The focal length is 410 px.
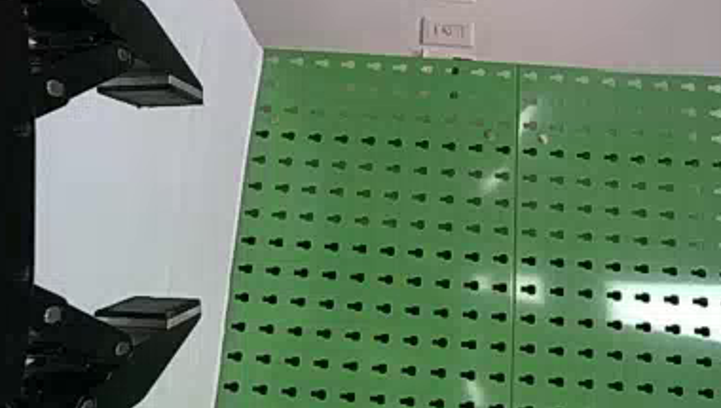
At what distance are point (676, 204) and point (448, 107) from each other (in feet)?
1.478

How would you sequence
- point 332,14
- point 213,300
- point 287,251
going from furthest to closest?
point 332,14, point 287,251, point 213,300

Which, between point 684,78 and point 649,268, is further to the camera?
point 684,78

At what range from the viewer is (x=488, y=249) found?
0.722 m

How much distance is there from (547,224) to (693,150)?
31.7 centimetres

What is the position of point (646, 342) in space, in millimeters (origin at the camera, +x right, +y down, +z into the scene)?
(492, 239, 682)

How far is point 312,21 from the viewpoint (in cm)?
98.4

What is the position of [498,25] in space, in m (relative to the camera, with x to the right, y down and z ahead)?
(0.331, -0.429, 0.964)

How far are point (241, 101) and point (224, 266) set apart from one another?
292 mm

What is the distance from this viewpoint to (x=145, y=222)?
0.503m

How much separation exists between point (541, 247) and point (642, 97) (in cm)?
35.8

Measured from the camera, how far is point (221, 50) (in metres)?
0.652

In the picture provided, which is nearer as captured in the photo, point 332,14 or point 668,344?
point 668,344

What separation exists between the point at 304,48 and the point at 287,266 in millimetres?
550

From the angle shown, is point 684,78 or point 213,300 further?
point 684,78

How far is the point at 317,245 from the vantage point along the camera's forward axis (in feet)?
2.419

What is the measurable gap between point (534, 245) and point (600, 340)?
0.636 feet

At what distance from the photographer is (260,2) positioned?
3.268 feet

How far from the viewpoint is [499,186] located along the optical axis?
2.427 ft

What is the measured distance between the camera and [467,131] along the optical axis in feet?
2.498

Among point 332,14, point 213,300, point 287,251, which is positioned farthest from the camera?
point 332,14

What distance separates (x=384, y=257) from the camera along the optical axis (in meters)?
0.728

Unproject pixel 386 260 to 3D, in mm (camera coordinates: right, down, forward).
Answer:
(46, 101, 727)
